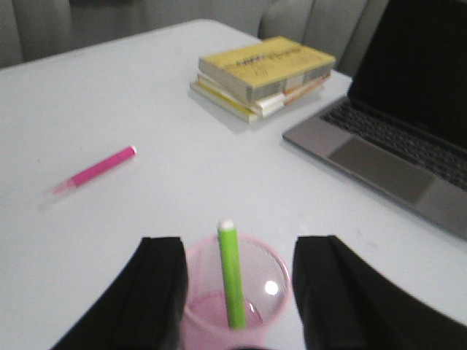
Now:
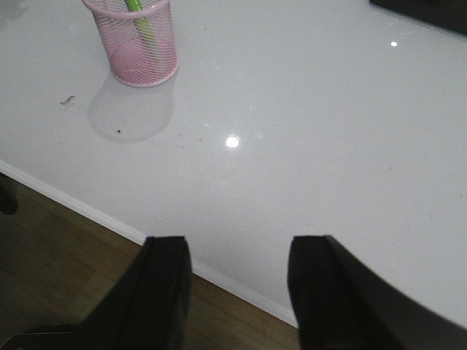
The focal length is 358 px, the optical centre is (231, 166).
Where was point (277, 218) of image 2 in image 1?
out of view
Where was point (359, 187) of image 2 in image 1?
out of view
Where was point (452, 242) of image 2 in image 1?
out of view
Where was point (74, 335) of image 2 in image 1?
on the gripper
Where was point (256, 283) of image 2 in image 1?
out of view
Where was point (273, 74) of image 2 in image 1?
out of view
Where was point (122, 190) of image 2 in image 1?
out of view
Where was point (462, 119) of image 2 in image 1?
out of view
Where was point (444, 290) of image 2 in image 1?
out of view
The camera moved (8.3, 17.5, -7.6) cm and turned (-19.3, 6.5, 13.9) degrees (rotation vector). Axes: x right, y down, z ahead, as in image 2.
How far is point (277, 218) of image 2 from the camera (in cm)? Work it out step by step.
In image 1: out of view, so can't triangulate
Depth by eye ≈ 34.6 cm
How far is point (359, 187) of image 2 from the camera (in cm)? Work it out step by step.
In image 1: out of view, so can't triangulate
Depth by eye ≈ 36.6 cm
